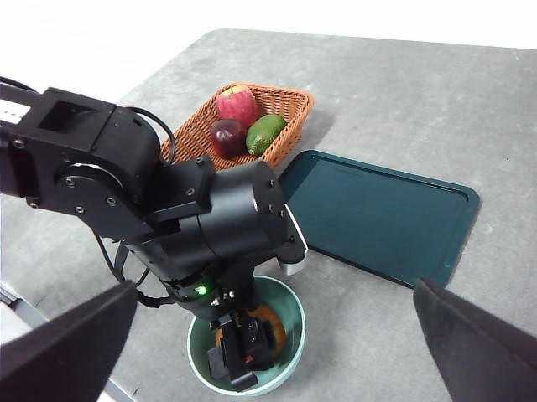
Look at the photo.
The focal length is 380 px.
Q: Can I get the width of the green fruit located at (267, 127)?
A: 4.1 centimeters.
